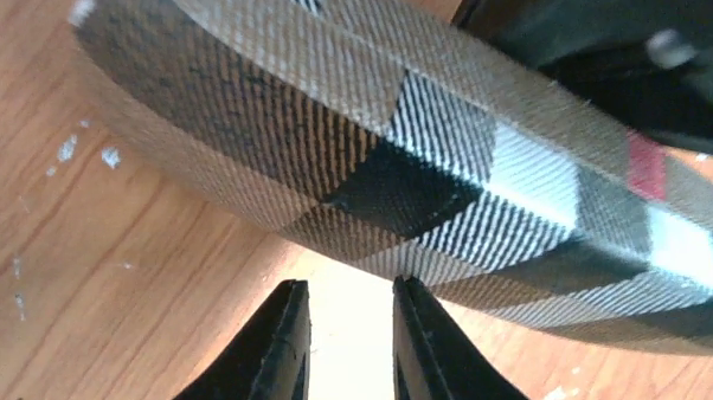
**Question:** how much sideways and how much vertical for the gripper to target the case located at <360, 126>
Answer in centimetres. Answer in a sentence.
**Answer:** You'd go 0.1 cm to the right and 4.9 cm up.

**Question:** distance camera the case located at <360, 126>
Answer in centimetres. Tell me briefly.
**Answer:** 5.8 cm from the camera.

